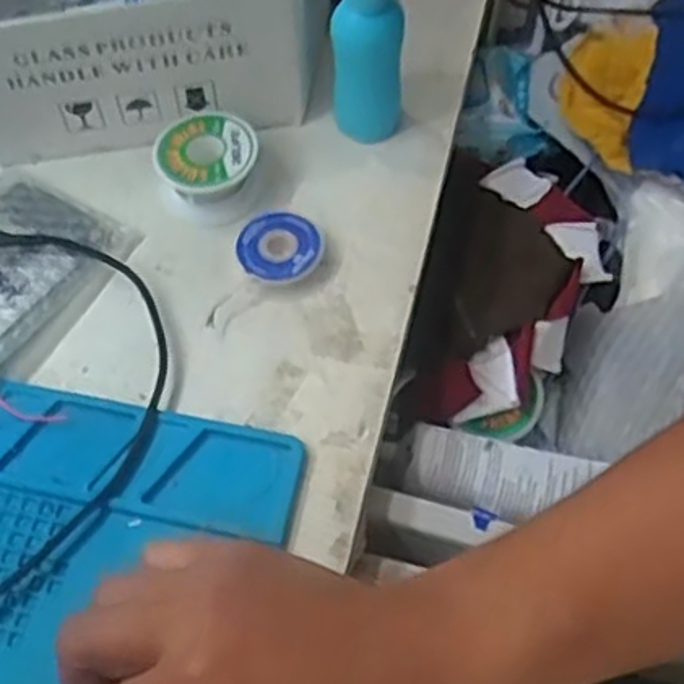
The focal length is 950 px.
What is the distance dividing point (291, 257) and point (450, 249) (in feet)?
0.333

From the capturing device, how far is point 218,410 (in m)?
0.432

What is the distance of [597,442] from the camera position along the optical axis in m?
0.499

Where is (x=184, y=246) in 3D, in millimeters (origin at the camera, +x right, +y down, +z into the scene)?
(-80, -49, 475)

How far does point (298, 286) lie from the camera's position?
46.7cm

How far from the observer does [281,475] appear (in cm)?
40.9

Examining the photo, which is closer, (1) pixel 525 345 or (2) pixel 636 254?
(1) pixel 525 345

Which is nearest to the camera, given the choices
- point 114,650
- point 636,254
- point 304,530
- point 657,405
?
point 114,650

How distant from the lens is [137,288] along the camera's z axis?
0.458 metres

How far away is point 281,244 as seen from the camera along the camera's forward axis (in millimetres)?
468

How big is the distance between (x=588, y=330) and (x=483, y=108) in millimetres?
144

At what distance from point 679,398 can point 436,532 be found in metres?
0.132

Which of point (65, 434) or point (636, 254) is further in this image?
point (636, 254)

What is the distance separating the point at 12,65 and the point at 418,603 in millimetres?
318

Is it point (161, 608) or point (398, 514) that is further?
point (398, 514)

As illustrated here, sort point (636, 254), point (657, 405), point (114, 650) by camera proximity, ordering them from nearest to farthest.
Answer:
point (114, 650)
point (657, 405)
point (636, 254)

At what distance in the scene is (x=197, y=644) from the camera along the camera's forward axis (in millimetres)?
307

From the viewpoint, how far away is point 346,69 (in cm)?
48.1

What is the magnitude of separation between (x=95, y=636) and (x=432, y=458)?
19.8 cm

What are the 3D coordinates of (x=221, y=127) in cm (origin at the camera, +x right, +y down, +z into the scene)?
(-6.2, -11.1, 48.6)

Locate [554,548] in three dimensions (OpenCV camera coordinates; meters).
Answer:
(0.077, 0.076, 0.357)

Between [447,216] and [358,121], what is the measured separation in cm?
7.7

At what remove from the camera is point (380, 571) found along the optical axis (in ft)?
1.381
